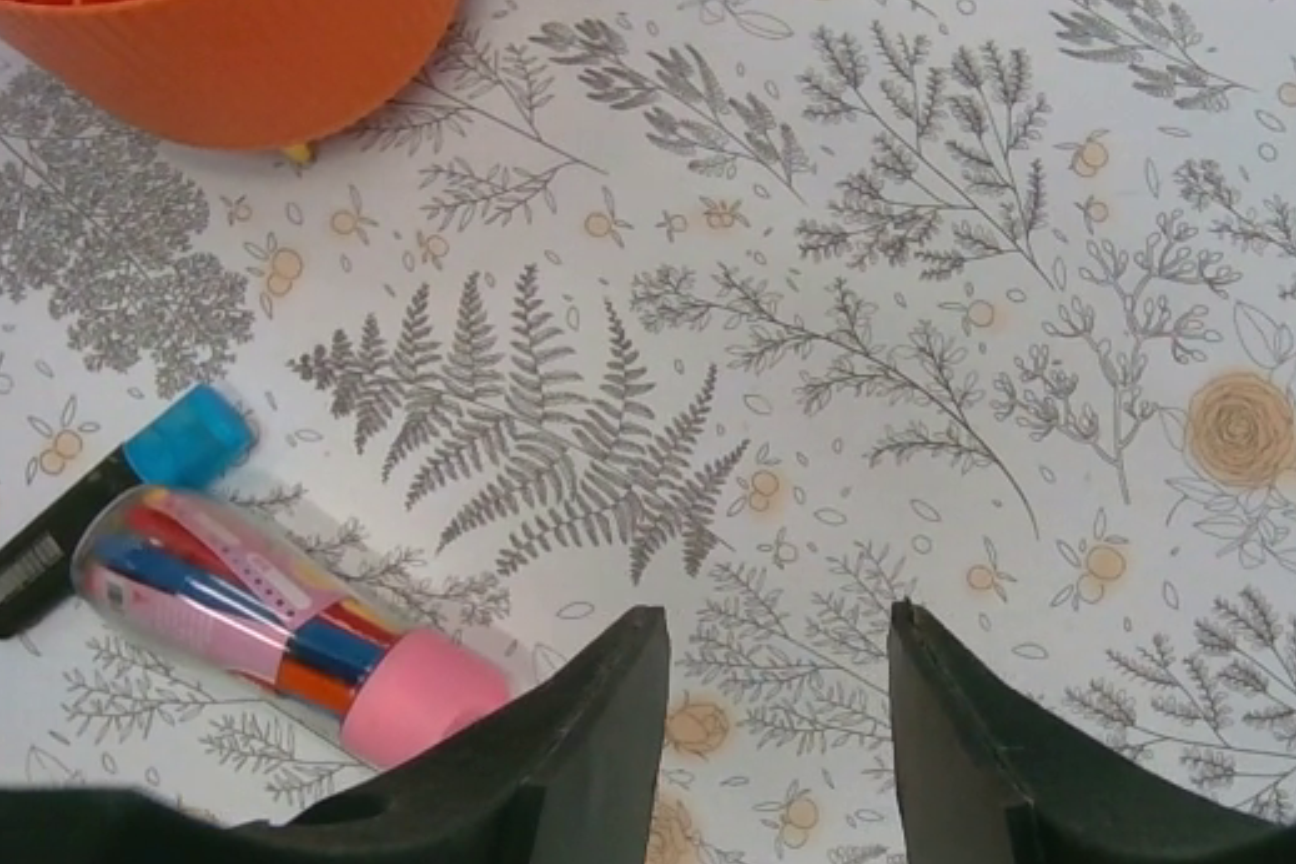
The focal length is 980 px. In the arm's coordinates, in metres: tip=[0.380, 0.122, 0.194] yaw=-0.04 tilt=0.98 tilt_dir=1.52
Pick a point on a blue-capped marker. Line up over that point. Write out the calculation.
Blue-capped marker: pixel (198, 438)
Spot straight below the gripper: (780, 617)
Offset right in the image ≈ -0.188 m
Offset up in the image ≈ 0.058 m
Image right, in the arm's axes = (cos(yaw), sin(yaw)) = (cos(-0.04), sin(-0.04)) = (0.999, -0.040)
Image up, in the arm's axes = (-sin(yaw), cos(yaw)) = (0.040, 0.999)
Move = offset right × image right + offset up × image up = -0.188 × (0.999, -0.040) + 0.058 × (0.040, 0.999) = (-0.185, 0.065) m
Goal = tip + move = (0.380, 0.122) + (-0.185, 0.065) = (0.195, 0.187) m
Distance to move = √((-0.185)² + 0.065²) = 0.196 m
Lined up before the move (within 0.02 m)? 0.196 ≥ 0.02, so no
